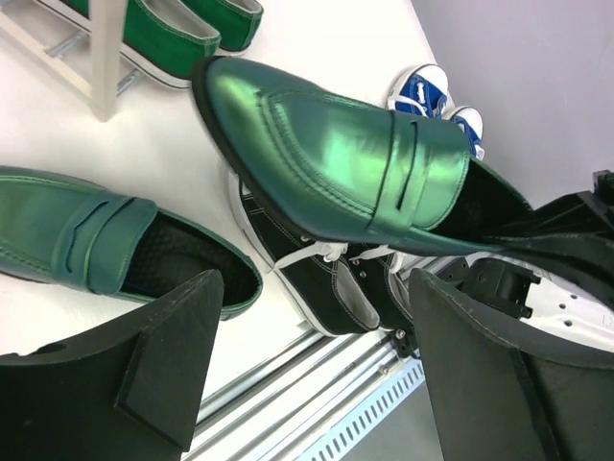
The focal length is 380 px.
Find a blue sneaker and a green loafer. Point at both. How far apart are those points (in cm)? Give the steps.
Blue sneaker: pixel (418, 93), depth ≈ 56.9 cm
Green loafer: pixel (75, 234), depth ≈ 29.2 cm
Difference across the image ≈ 40.9 cm
Depth difference = 56.9 − 29.2 = 27.7 cm
Distance = √(difference across the image² + depth difference²) = √(40.9² + 27.7²) = 49.4 cm
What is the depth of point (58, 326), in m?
0.336
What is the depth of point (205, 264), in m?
0.374
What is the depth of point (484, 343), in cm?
8.2
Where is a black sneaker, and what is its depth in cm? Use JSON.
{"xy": [312, 268], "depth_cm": 41.4}
